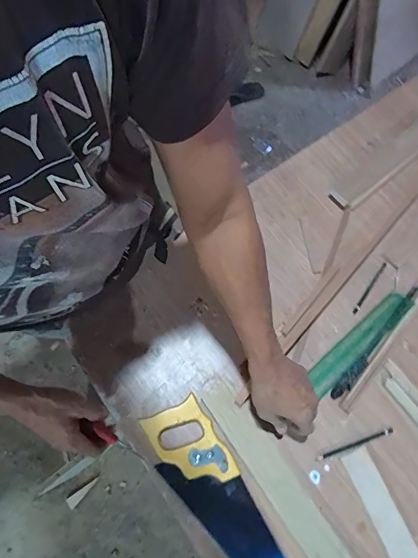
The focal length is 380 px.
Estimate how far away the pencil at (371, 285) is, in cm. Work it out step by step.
Edge pixels: (386, 262), (353, 314)
Physical size across the line of sight ≈ 11.3 cm
Size in the image = sqrt((386 - 353)^2 + (314 - 262)^2) = 62 px
Depth = focal length * physical size / size in the image = 380 * 11.3 / 62 = 69.3 cm
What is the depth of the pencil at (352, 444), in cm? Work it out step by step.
Edge pixels: (317, 459), (393, 429)
Physical size across the line of sight ≈ 13.0 cm
Size in the image = sqrt((393 - 317)^2 + (459 - 429)^2) = 82 px
Depth = focal length * physical size / size in the image = 380 * 13.0 / 82 = 60.2 cm
